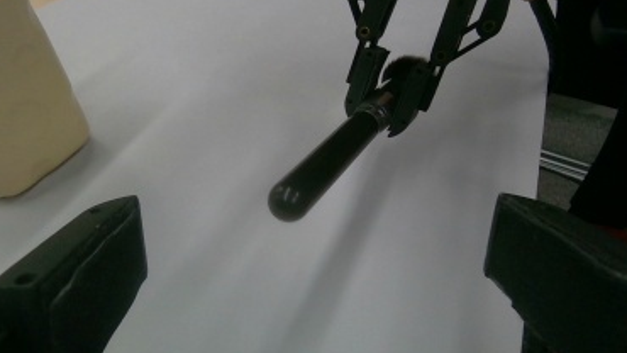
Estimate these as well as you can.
<question>If the cream square cup at x=2, y=121 started tipping sideways toward the black handle at x=305, y=182, which side of the cream square cup at x=2, y=121, right or left as the camera sees it, would need a brace?</question>
<answer>right</answer>
<question>Which is nearer the right edge of the frame, the black handle at x=305, y=182 or the cream square cup at x=2, y=121?</question>
<answer>the black handle</answer>
